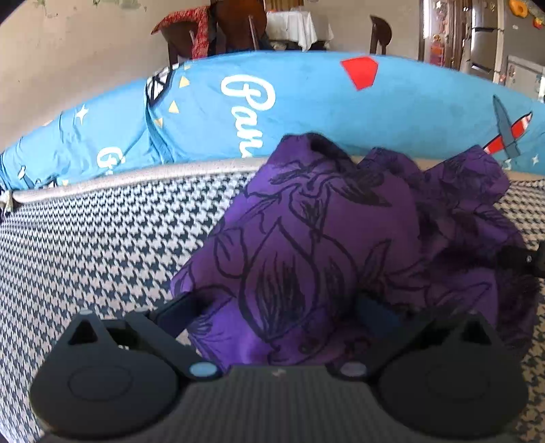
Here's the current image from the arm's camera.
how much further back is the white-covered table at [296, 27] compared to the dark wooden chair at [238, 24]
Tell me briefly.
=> Estimated 28.3cm.
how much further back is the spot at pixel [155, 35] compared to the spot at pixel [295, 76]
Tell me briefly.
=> Estimated 87.1cm.
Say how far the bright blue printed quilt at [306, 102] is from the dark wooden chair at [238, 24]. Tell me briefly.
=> Approximately 117.2cm.
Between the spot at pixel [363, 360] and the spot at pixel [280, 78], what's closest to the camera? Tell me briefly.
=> The nearer one is the spot at pixel [363, 360].
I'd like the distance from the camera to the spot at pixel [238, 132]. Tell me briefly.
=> The depth is 37.0cm.
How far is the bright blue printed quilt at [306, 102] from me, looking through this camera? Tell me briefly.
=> It's about 33.9cm away.
